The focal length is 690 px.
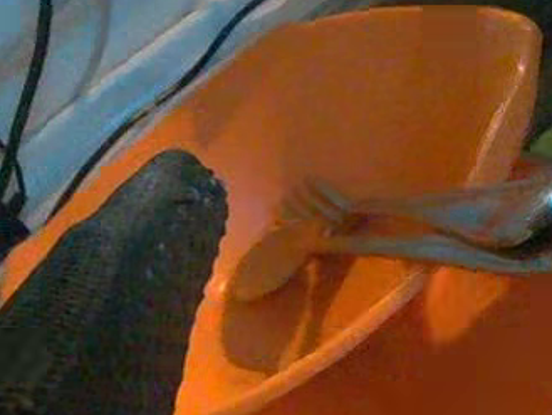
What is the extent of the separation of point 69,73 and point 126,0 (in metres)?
0.064

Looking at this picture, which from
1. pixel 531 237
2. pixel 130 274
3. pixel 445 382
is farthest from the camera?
pixel 445 382

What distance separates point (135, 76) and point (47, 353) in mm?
459

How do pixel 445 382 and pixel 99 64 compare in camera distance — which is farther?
pixel 99 64

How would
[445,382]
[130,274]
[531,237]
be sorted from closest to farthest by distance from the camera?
[130,274] → [531,237] → [445,382]

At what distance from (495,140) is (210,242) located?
0.111 metres

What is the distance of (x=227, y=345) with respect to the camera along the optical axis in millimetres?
264

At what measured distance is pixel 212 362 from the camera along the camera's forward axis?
259mm

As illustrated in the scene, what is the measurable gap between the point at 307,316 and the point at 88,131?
0.990 feet

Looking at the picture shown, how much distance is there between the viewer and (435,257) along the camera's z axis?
14.7 cm

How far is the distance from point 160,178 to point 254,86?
225mm

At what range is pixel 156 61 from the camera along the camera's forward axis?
0.508 meters

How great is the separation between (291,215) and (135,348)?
0.736ft

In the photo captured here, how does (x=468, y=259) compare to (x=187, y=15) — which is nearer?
(x=468, y=259)

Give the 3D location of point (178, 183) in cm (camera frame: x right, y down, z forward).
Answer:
(-1.3, -0.3, 9.5)

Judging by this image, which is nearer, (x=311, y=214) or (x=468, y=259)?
(x=468, y=259)

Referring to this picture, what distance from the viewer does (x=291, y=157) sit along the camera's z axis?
1.005 ft

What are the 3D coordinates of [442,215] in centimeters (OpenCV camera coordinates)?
(3.6, 0.2, 14.7)

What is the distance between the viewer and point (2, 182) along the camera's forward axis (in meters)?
0.453

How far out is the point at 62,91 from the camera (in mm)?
493

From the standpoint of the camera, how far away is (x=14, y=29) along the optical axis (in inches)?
17.80

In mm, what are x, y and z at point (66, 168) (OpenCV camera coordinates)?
(-142, -27, 492)

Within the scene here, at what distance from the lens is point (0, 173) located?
1.475ft
